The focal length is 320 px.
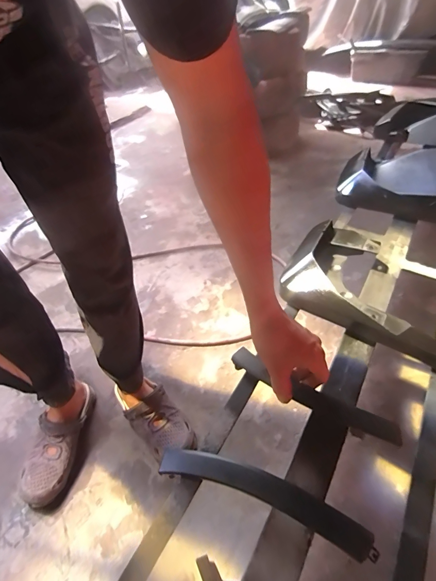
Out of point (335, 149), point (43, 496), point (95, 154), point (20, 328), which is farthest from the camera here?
point (335, 149)

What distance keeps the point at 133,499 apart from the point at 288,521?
0.441 m

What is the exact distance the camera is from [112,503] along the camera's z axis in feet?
2.187

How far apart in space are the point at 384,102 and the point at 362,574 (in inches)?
92.60

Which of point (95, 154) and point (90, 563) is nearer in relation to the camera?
point (95, 154)

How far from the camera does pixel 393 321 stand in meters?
0.529

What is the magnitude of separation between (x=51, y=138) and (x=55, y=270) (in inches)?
34.59

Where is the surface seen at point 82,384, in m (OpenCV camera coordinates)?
(-0.340, 0.236, 0.806)

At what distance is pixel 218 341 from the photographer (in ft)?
3.113

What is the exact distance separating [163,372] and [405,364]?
638 mm

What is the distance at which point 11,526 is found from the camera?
65.0 centimetres

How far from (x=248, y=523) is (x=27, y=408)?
595 mm

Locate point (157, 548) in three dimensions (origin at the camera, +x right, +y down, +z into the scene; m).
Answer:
(-0.065, 0.278, 0.346)

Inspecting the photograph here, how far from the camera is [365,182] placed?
76.5 centimetres

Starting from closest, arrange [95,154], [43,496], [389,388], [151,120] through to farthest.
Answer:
1. [95,154]
2. [43,496]
3. [389,388]
4. [151,120]

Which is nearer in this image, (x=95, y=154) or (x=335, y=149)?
(x=95, y=154)

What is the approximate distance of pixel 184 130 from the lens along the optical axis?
33.2 centimetres

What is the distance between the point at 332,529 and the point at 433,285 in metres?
0.806

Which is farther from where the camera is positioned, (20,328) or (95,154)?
(20,328)

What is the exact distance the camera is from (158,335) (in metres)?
0.954

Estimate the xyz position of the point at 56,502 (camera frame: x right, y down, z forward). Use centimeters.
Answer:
(-33.5, 44.0, 66.8)

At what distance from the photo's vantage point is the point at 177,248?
124.8cm

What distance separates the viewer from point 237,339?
3.102 feet
